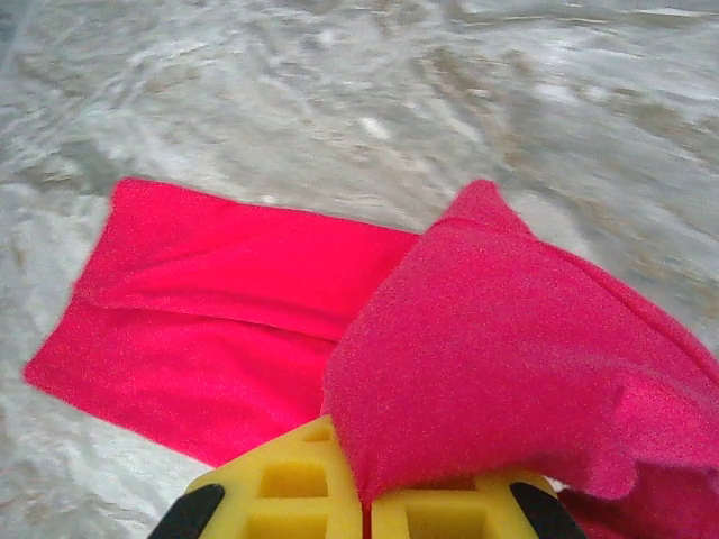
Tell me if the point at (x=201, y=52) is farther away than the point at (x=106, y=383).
yes
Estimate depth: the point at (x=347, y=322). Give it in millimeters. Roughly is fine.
344
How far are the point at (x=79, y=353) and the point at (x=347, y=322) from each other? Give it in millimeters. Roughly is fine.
244
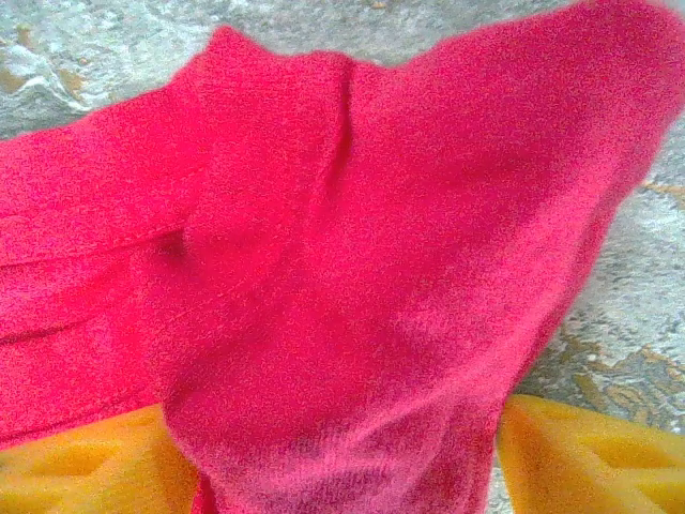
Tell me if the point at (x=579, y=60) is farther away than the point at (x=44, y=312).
no
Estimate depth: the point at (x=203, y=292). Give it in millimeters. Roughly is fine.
84
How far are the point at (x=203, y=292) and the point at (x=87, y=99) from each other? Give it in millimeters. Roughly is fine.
48
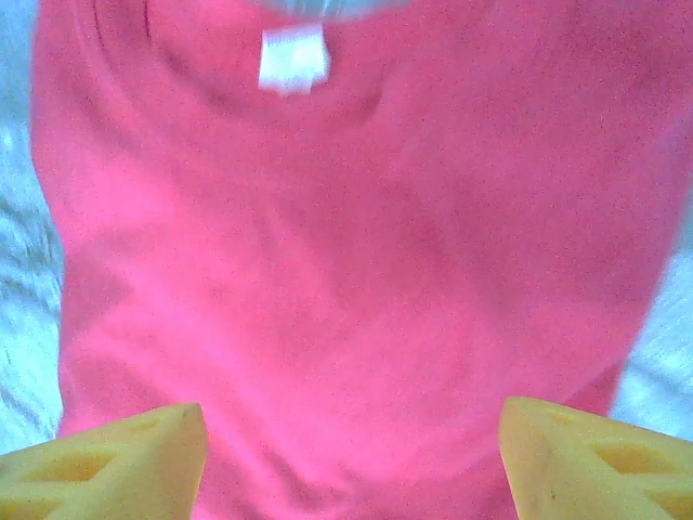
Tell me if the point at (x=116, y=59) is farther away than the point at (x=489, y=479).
yes
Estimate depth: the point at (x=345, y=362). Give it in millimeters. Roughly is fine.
176
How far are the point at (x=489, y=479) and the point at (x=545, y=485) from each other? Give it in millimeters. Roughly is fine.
107
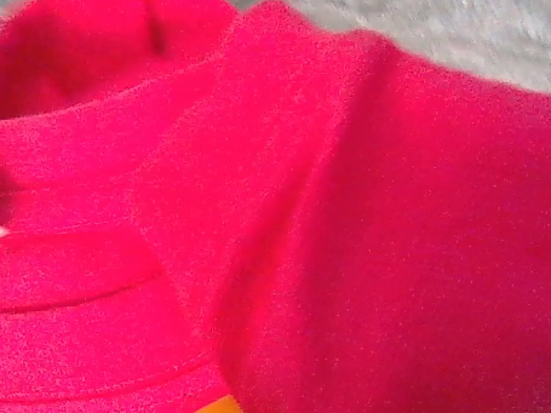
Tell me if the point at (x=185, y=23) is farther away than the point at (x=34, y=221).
yes
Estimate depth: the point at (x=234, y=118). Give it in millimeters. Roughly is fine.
139
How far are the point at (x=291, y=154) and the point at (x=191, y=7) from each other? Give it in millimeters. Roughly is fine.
96
